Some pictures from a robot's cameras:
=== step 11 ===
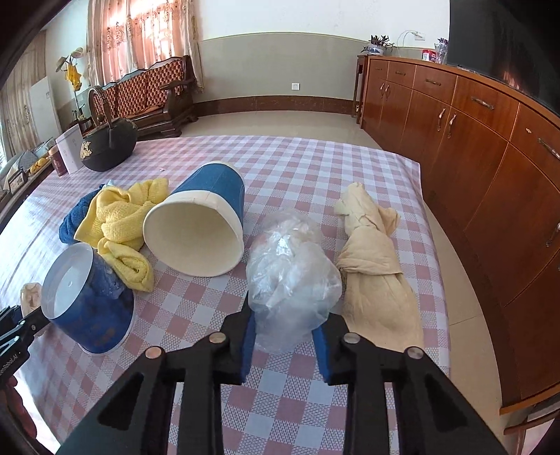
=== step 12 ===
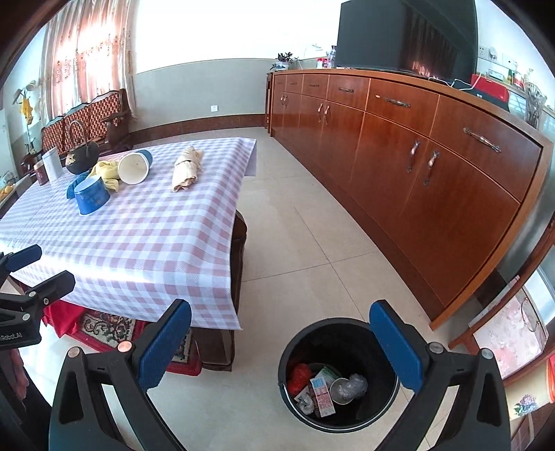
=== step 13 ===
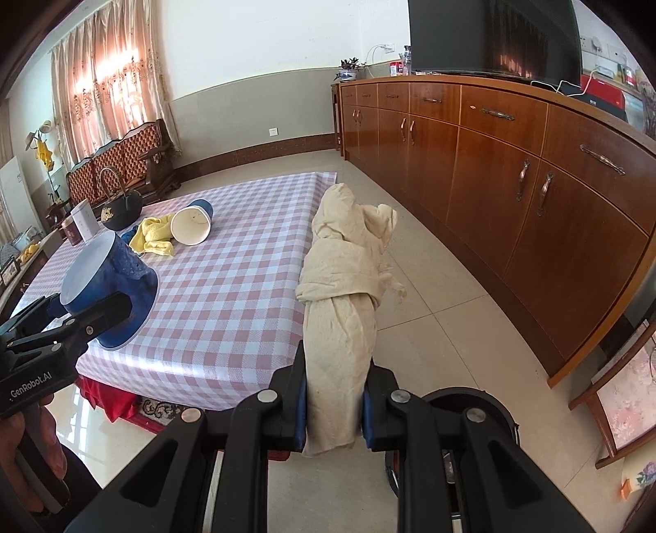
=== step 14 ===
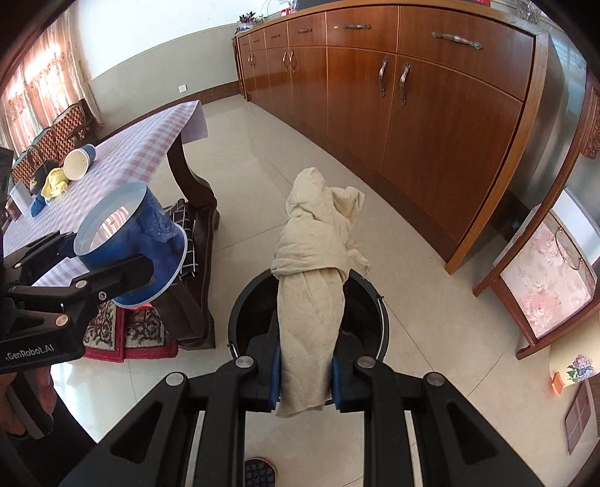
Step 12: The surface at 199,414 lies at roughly 40.2cm from the camera.
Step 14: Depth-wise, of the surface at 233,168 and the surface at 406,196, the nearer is the surface at 406,196.
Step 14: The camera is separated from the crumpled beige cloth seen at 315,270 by 10.6cm.
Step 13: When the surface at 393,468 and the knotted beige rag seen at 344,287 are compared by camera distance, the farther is the surface at 393,468.
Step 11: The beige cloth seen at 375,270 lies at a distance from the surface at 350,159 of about 22.7cm.
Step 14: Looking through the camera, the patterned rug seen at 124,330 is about 46.3cm away.
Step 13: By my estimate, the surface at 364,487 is 44.4cm from the camera.
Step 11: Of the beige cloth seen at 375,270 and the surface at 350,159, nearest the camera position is the beige cloth seen at 375,270.
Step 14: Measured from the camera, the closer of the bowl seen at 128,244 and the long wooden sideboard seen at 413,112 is the bowl.
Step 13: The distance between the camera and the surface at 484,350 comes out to 68.3cm.
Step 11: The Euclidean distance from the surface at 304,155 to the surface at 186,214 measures 21.9cm.
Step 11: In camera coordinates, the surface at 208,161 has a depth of 29.7cm.
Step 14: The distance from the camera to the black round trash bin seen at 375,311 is 34.9cm.
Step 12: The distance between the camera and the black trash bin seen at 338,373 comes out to 51.6cm.
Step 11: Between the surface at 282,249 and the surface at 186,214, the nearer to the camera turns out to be the surface at 282,249.
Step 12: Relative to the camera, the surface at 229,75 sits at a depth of 199.1cm.
